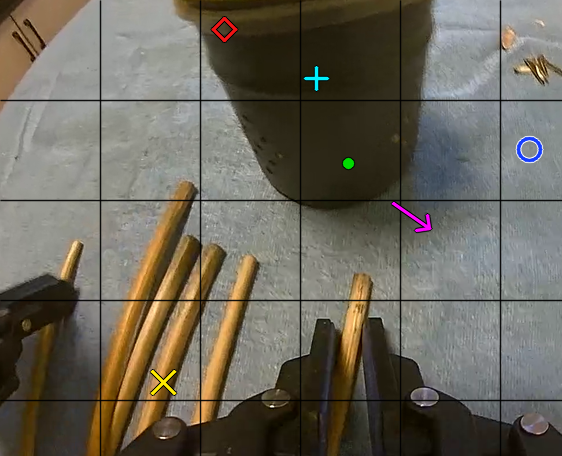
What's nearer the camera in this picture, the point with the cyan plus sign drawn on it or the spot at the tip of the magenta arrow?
the point with the cyan plus sign drawn on it

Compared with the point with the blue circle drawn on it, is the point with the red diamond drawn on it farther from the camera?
no

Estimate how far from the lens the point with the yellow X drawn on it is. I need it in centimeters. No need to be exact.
13 centimetres

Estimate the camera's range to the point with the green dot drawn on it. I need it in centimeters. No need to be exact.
12 centimetres

